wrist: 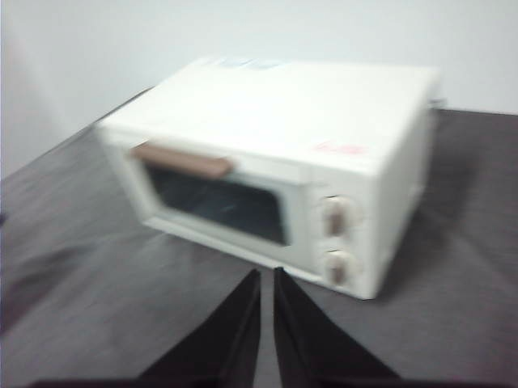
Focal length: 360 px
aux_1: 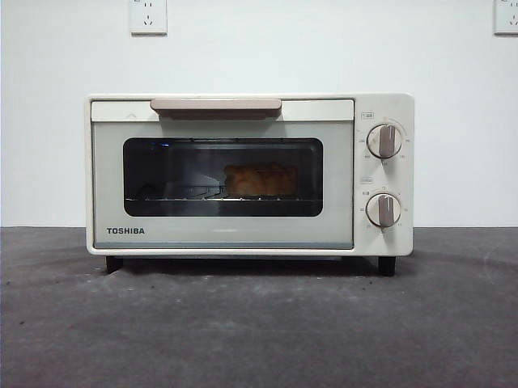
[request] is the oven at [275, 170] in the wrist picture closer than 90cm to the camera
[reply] yes
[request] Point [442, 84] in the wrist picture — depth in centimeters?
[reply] 69.1cm
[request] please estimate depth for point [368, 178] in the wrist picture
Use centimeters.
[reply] 29.9cm
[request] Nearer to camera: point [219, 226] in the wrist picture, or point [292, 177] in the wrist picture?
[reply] point [292, 177] in the wrist picture
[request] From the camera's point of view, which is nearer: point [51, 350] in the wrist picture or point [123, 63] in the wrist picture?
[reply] point [51, 350] in the wrist picture
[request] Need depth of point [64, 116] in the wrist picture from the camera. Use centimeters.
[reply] 143.3cm
